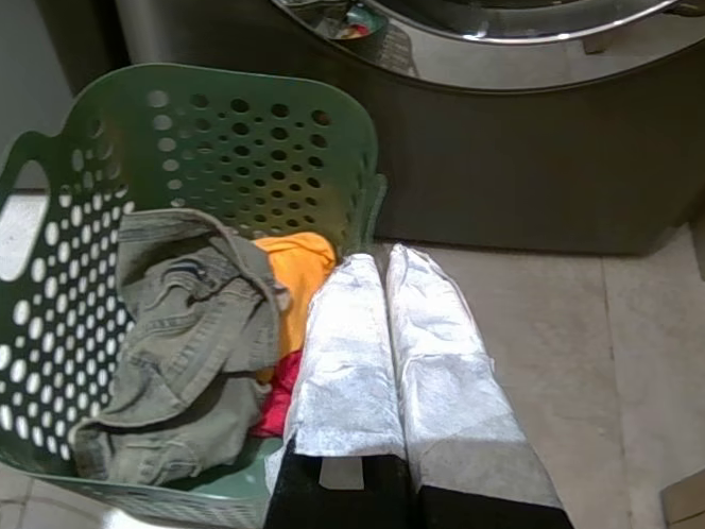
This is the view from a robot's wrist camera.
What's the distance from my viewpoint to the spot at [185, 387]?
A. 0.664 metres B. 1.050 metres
A. 0.664 metres
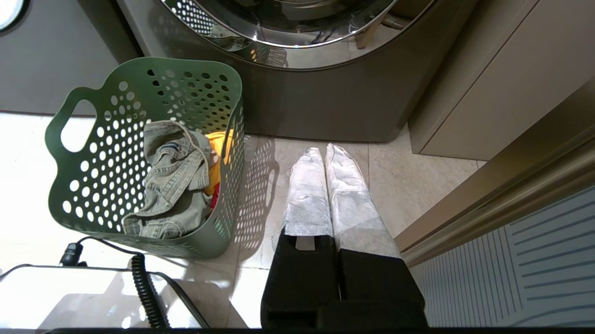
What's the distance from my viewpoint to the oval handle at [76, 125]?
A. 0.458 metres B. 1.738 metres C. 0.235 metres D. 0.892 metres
D. 0.892 metres
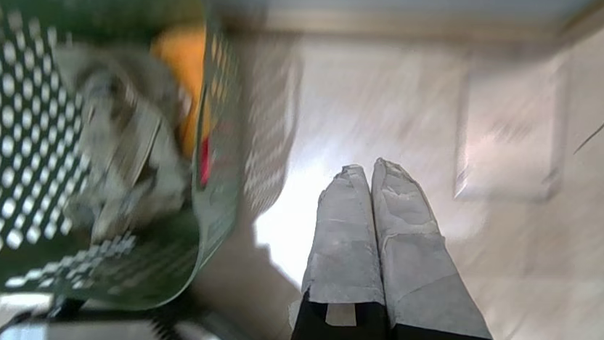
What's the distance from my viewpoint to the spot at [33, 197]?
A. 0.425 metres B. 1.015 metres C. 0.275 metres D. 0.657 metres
D. 0.657 metres
